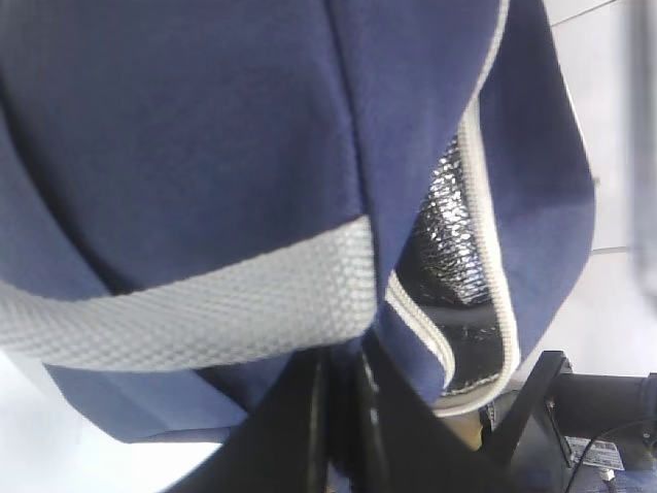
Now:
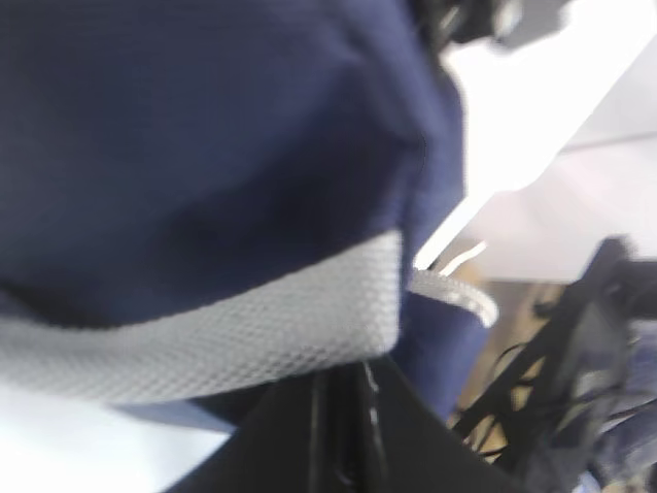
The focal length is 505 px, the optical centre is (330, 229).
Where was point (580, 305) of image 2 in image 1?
[519, 420]
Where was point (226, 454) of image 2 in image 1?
on the gripper
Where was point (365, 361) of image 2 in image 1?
on the gripper
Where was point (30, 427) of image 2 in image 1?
out of view
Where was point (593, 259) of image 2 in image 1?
[532, 373]
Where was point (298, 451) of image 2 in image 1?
on the gripper
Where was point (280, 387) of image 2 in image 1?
on the gripper
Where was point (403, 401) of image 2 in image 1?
on the gripper
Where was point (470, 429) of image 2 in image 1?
out of view
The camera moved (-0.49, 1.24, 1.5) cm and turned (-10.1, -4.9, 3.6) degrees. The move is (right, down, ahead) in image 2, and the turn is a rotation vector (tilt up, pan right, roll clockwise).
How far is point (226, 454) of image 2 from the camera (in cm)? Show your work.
In image 1: it moves with the camera, so can't triangulate
Estimated depth: about 6.9 cm
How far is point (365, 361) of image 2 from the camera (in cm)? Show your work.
In image 1: it moves with the camera, so can't triangulate
Estimated depth: about 9.7 cm
